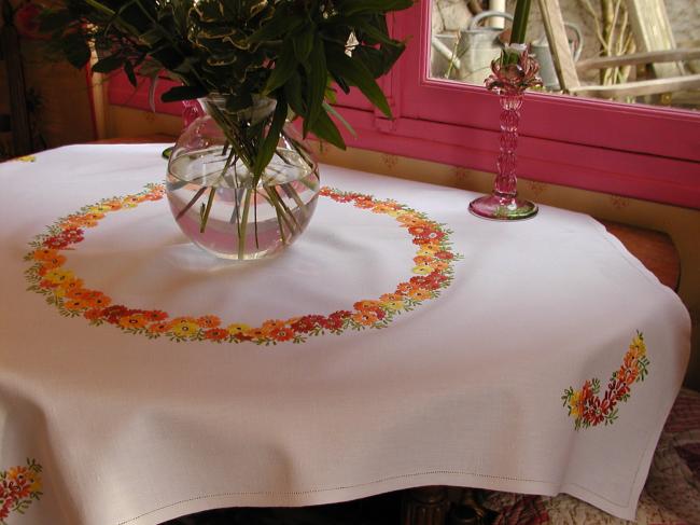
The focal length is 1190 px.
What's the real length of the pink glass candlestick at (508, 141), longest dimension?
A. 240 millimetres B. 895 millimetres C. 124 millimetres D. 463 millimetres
A
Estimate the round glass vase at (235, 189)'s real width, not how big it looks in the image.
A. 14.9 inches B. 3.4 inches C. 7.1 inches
C
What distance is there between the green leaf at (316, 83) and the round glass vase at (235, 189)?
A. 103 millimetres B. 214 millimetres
B
